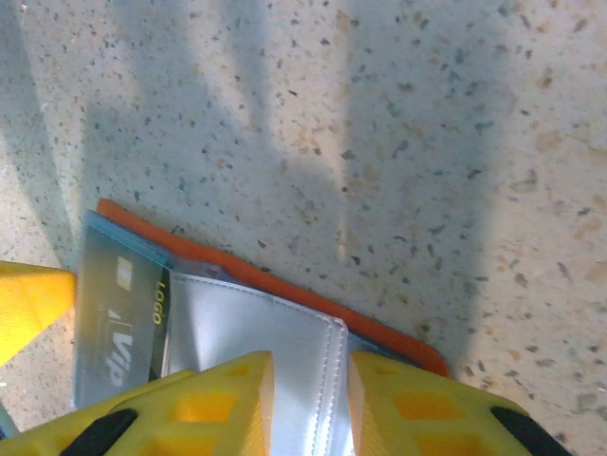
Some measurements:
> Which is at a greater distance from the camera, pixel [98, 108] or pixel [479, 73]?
pixel [98, 108]
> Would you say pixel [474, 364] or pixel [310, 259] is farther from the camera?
pixel [310, 259]
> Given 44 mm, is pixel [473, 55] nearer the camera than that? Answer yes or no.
no
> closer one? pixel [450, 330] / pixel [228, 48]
pixel [450, 330]
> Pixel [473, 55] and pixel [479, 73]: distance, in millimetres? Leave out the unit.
4
